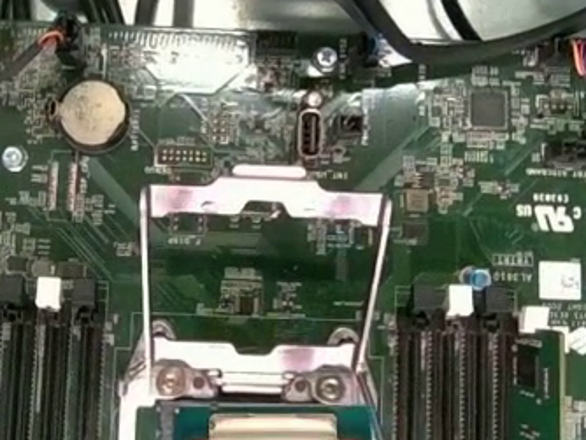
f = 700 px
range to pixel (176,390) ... 19.8 cm
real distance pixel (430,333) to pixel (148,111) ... 10.8 cm
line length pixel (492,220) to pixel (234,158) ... 8.2 cm
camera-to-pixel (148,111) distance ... 21.2 cm
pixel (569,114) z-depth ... 22.7 cm
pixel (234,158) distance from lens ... 21.3 cm
